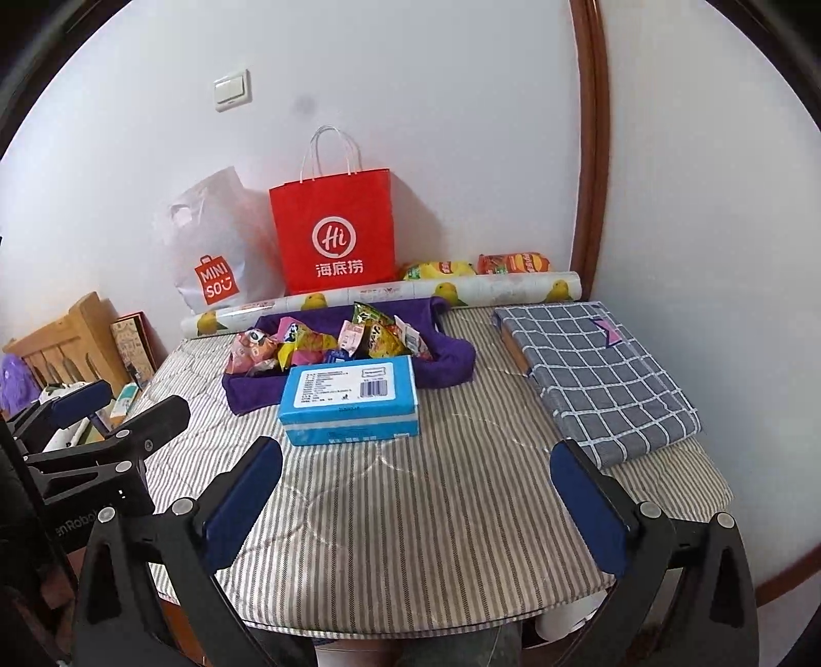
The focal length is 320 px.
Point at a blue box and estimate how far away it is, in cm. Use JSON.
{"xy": [352, 401], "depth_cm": 33.0}
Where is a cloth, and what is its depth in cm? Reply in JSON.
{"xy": [605, 392], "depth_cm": 36.5}
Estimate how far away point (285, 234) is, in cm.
54.4
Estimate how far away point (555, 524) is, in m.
0.253
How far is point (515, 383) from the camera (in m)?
0.429
